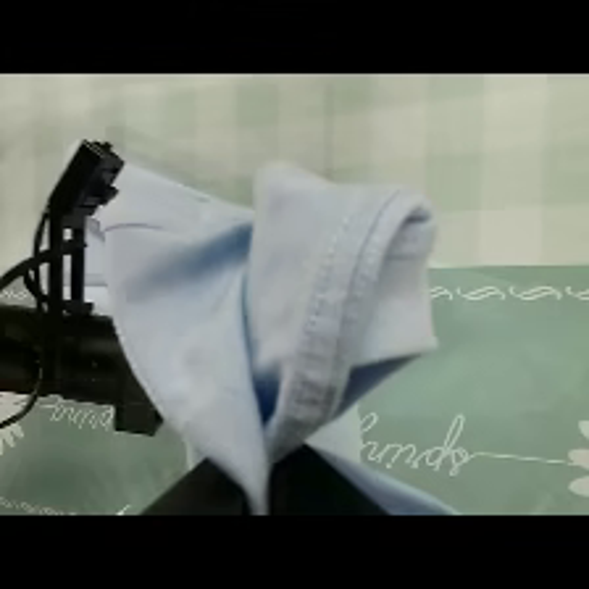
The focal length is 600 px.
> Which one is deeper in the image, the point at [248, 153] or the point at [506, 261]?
That's the point at [248, 153].
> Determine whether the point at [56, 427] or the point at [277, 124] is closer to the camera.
The point at [277, 124], by the look of it.
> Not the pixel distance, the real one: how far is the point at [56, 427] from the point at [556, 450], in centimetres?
Around 44.7cm, point to point.
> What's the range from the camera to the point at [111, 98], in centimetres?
Roughly 55.6cm from the viewpoint.
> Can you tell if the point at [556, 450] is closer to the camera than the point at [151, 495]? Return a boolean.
True
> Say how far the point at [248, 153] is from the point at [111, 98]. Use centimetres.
approx 15.5cm
